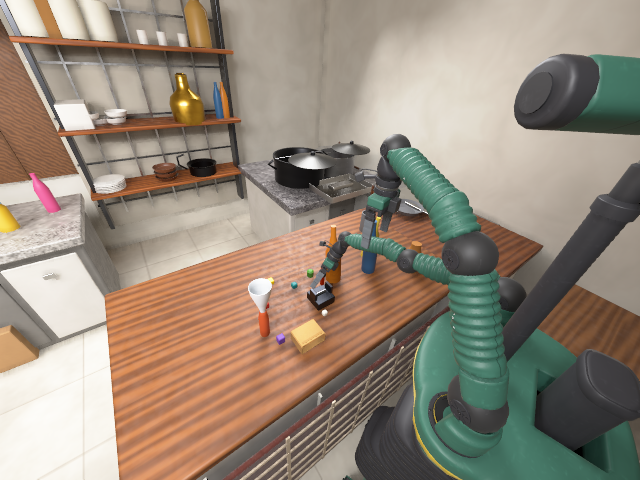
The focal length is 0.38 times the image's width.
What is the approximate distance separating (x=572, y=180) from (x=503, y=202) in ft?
1.489

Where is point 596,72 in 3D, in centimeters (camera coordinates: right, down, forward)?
(34.5, -20.9, 32.3)

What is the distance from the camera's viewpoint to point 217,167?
3088 mm

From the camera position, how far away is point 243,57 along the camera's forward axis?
2.887 m

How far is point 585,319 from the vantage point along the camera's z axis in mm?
1655

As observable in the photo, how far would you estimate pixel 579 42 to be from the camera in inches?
63.03

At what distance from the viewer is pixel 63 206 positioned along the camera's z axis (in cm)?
206.8

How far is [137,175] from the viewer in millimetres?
2748

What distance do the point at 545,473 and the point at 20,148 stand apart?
367.9 centimetres

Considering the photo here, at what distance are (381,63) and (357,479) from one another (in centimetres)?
352.4

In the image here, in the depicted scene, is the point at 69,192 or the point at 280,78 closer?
the point at 69,192

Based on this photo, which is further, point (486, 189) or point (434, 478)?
point (486, 189)

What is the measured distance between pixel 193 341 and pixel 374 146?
9.306 ft

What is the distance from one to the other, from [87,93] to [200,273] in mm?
2076

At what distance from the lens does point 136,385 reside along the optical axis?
3.325 feet

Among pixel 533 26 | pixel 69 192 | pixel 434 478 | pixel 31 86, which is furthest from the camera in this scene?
pixel 69 192

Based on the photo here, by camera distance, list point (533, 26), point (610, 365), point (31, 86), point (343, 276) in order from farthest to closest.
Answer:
point (31, 86) → point (533, 26) → point (343, 276) → point (610, 365)

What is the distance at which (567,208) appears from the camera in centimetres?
188.5

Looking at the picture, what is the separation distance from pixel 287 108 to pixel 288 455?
3595mm

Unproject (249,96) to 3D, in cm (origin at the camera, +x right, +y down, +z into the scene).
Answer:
(-85.0, -173.0, 312.5)

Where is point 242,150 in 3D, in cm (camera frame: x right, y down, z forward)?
(-101.8, -117.6, 340.5)

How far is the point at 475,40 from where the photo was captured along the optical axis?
6.639ft

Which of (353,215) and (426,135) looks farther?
(426,135)
